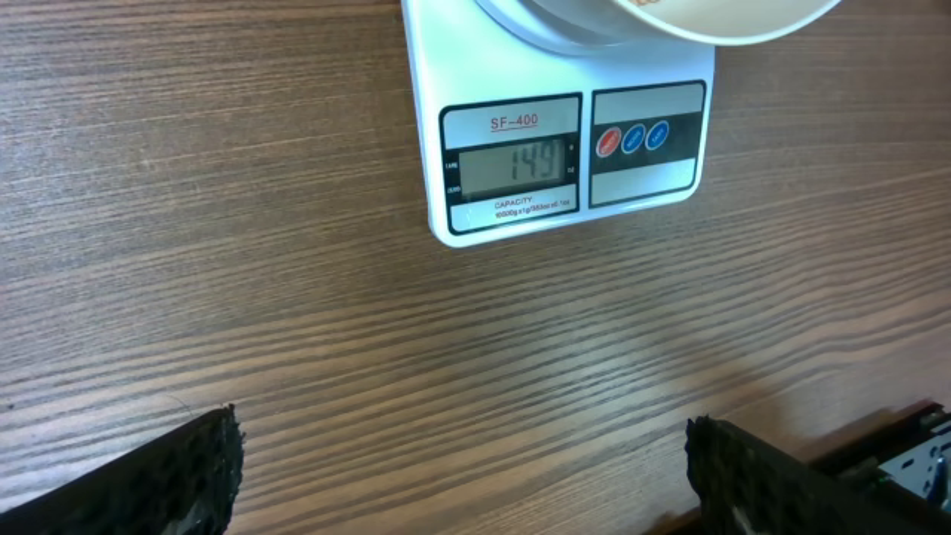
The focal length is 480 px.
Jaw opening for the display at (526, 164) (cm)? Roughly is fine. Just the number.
2
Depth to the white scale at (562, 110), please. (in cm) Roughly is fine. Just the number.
21
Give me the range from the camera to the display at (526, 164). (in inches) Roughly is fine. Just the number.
8
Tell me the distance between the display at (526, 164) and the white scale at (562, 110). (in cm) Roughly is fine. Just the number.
3
